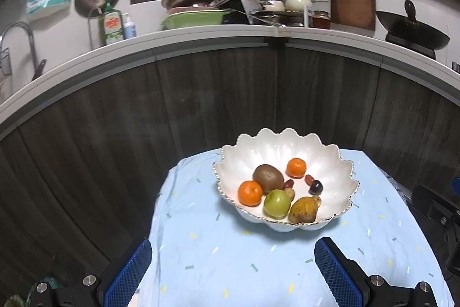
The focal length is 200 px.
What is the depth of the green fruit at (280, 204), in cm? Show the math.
Actual span ≈ 4.5 cm
Endpoints: (265, 197), (289, 209)
Apparent span = √((289 − 265)² + (209 − 197)²) = 27 px
Distance from the camera = focal length × actual span / apparent span = 200 × 4.5 / 27 = 33.3 cm
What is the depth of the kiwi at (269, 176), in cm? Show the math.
Actual span ≈ 4.5 cm
Endpoints: (260, 185), (278, 170)
Apparent span = √((278 − 260)² + (185 − 170)²) = 23 px
Distance from the camera = focal length × actual span / apparent span = 200 × 4.5 / 23 = 39.1 cm
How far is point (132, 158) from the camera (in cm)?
50.0
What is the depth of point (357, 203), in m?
0.365
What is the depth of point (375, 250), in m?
0.278
